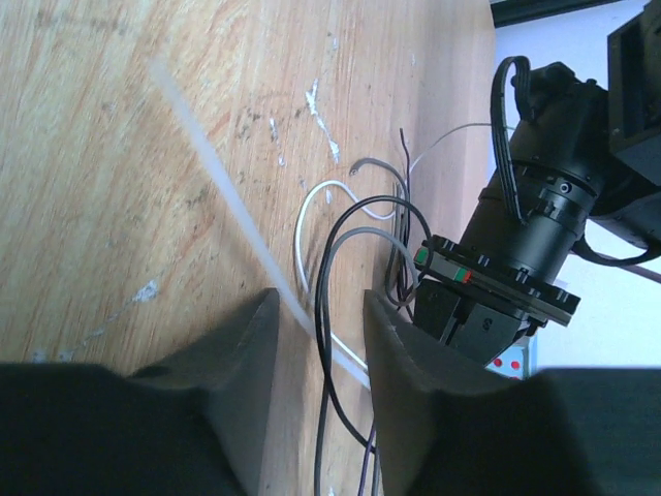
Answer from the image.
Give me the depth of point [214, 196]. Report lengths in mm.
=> 133 millimetres
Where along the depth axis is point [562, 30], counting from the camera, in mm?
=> 660 millimetres
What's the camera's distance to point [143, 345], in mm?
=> 111 millimetres
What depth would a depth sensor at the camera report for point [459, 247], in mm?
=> 221 millimetres
